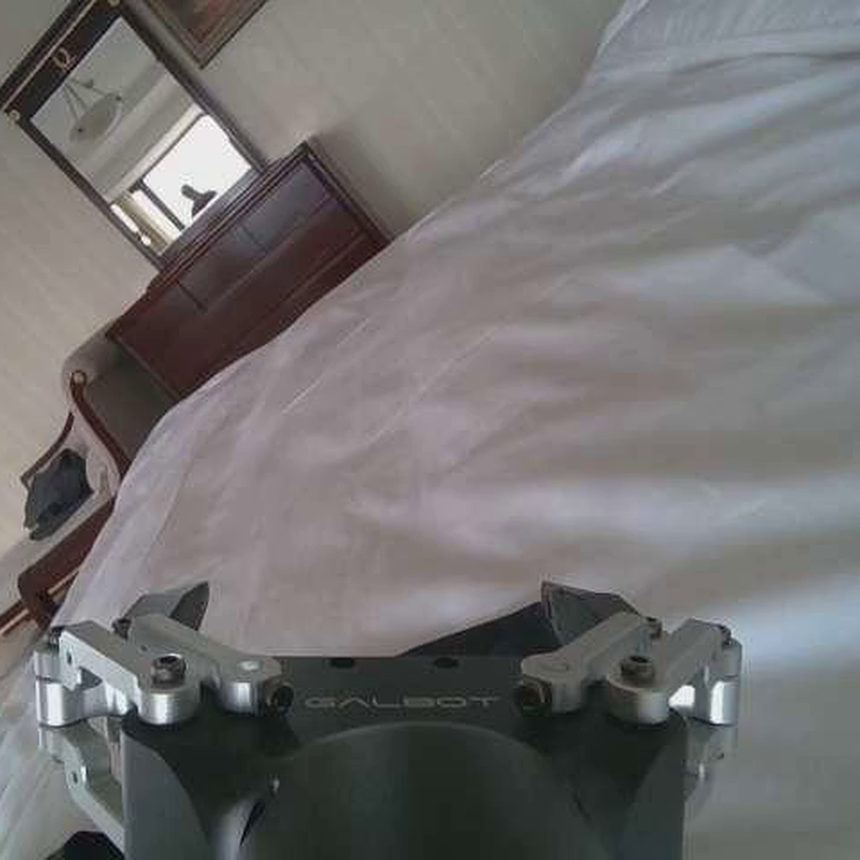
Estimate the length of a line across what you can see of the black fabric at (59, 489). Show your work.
Physical span ≈ 39.7 cm
Edge pixels: (26, 523), (84, 464)
Apparent span = sqrt((84 - 26)^2 + (523 - 464)^2) = 83 px
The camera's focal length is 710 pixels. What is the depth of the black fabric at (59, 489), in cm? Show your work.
Depth = focal length * physical span / apparent span = 710 * 39.7 / 83 = 339.6 cm
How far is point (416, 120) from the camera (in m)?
3.029
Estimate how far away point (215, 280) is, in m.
2.864
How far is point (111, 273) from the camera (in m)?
3.336
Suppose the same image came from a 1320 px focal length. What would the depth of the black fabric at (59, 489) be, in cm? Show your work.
Depth = focal length * physical span / apparent span = 1320 * 39.7 / 83 = 631.4 cm
